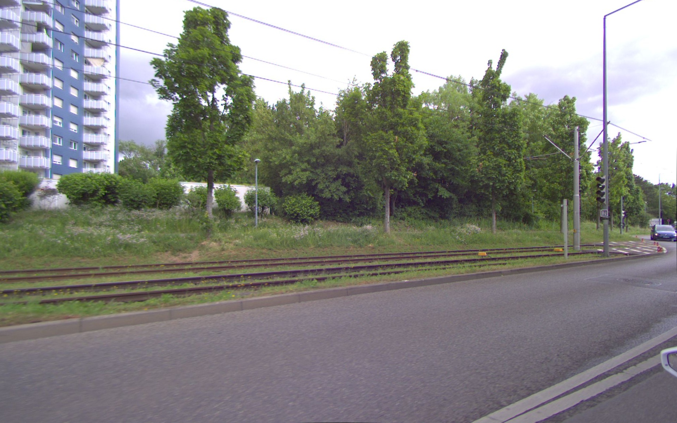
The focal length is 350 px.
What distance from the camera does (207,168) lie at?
14916 mm

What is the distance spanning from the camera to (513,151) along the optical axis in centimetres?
2435

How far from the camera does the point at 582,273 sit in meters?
9.41

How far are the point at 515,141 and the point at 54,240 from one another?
85.9ft

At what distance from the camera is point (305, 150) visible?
75.2 ft

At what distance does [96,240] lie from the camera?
1241cm

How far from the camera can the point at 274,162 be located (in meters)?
24.5

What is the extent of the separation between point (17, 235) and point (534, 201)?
41211 mm

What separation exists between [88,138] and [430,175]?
57.9 metres

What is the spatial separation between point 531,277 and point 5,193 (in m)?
19.9

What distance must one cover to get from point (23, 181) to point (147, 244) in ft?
28.2

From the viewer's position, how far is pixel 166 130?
47.9 ft

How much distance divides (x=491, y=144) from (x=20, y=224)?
26996 mm

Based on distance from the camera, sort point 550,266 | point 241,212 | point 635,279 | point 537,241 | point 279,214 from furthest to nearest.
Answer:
point 537,241, point 279,214, point 241,212, point 550,266, point 635,279

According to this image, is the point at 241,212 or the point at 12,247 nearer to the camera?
the point at 12,247

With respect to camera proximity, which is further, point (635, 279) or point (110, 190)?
point (110, 190)

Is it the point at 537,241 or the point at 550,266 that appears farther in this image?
the point at 537,241

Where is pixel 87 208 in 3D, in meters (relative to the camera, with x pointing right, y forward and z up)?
(-12.46, 17.04, 0.26)

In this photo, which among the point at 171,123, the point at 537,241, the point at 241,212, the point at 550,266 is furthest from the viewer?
the point at 537,241

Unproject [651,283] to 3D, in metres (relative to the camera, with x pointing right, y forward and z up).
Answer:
(7.19, 8.05, -1.55)

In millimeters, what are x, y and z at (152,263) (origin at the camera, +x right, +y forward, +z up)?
(-6146, 11284, -1534)

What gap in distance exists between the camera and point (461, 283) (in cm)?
759

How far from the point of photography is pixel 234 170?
15.0m
